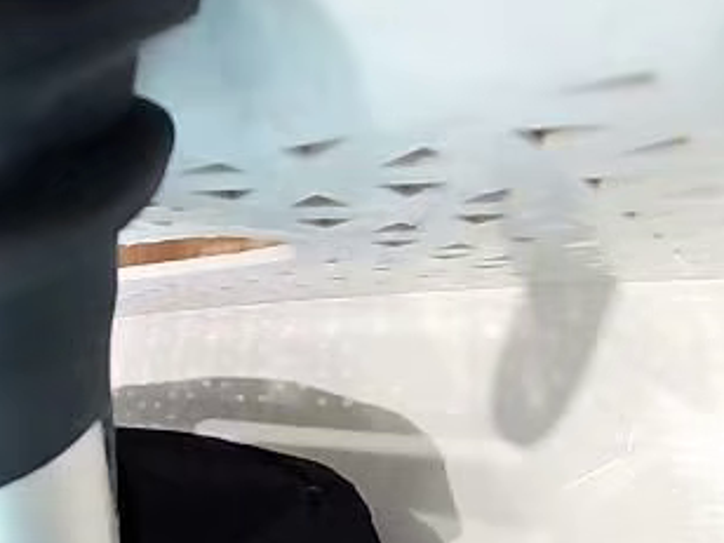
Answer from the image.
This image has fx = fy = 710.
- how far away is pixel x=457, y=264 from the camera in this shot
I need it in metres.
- 0.203 m
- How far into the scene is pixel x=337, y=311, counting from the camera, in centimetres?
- 26.7 cm
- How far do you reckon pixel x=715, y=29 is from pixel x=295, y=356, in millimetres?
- 215 mm
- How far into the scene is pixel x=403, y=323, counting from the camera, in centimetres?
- 25.3 cm
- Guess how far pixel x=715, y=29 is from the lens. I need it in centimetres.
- 7.5 cm
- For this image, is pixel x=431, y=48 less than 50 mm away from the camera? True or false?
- false
